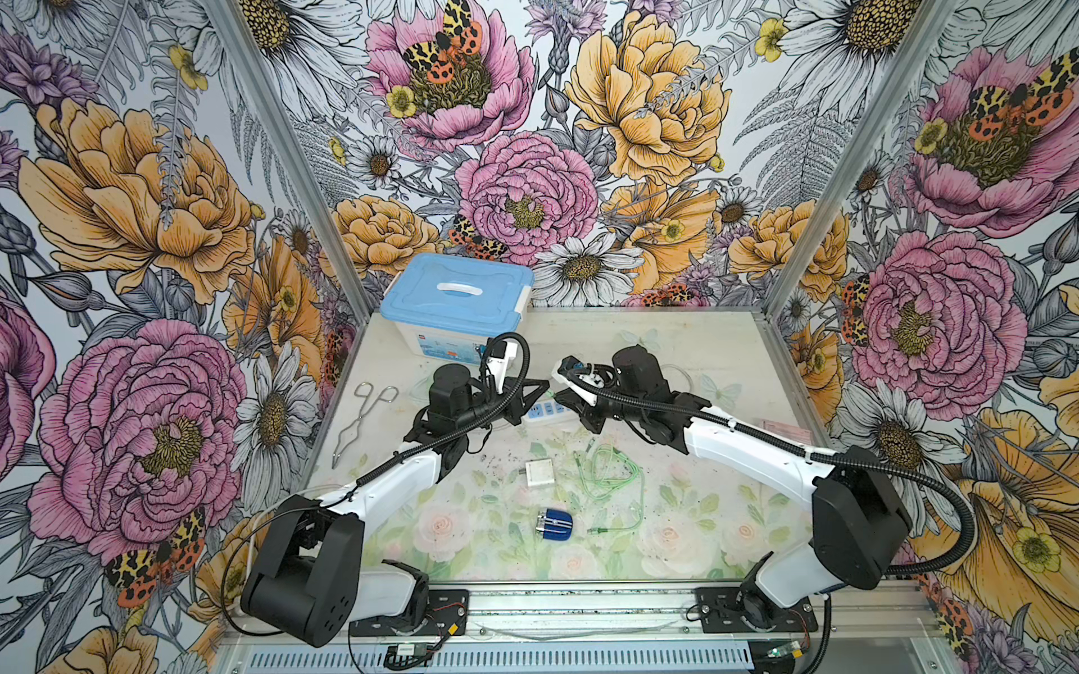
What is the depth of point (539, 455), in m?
0.955
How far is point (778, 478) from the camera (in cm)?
50.1
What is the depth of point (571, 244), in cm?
111.7
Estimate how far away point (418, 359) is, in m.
1.110
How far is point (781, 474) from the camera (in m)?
0.495
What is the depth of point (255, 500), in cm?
81.5
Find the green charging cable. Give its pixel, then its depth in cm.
(604, 470), 92.8 cm
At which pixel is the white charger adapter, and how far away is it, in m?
(539, 472), 0.891 m
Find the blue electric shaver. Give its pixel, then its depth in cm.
(552, 524), 82.3 cm
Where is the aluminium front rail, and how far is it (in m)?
(499, 615), 0.765 m
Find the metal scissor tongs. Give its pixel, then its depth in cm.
(365, 389), 106.6 cm
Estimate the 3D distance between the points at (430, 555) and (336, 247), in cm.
76.5
